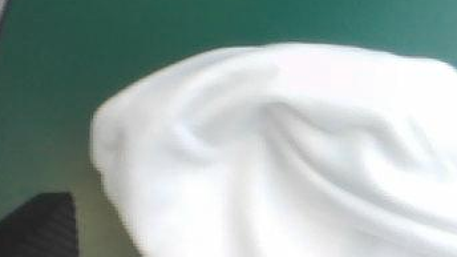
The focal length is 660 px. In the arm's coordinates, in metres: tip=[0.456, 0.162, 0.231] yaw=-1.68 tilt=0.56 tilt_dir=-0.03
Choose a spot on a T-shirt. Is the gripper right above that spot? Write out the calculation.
T-shirt: at (314, 205)
Going straight down, the gripper lands at: (308, 213)
Gap right in the picture ≈ 0.003 m
Gap up in the picture ≈ 0.003 m
Picture right, in the arm's axes = (cos(yaw), sin(yaw)) = (cos(-1.68), sin(-1.68)) = (-0.109, -0.994)
Picture up, in the arm's axes = (-sin(yaw), cos(yaw)) = (0.994, -0.109)
Move = gap right × picture right + gap up × picture up = 0.003 × (-0.109, -0.994) + 0.003 × (0.994, -0.109) = (0.003, -0.003) m
Goal = tip + move = (0.456, 0.162) + (0.003, -0.003) = (0.459, 0.159) m
Length of the move = √(0.003² + (-0.003)²) = 0.004 m
Lined up (within 0.02 m)? 0.004 < 0.02, so yes
